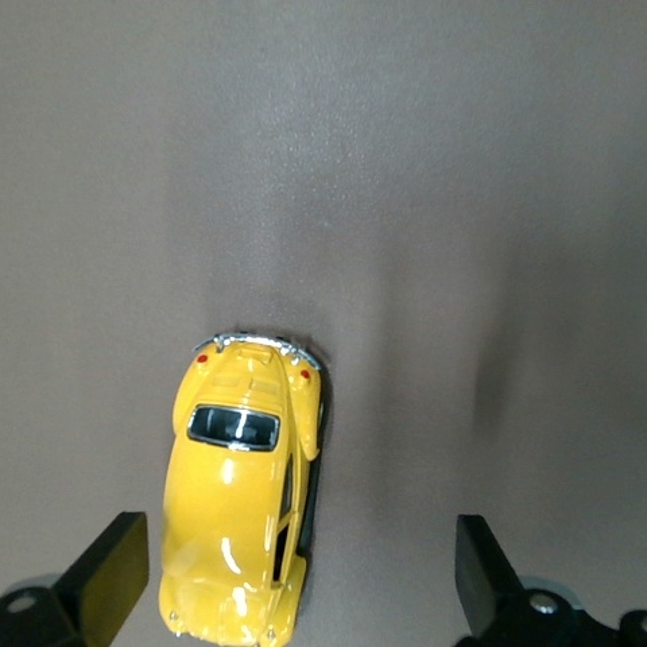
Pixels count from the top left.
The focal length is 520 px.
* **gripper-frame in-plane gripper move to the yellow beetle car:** 1.7 cm to the left; 1.9 cm up
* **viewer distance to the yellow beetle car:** 15.1 cm
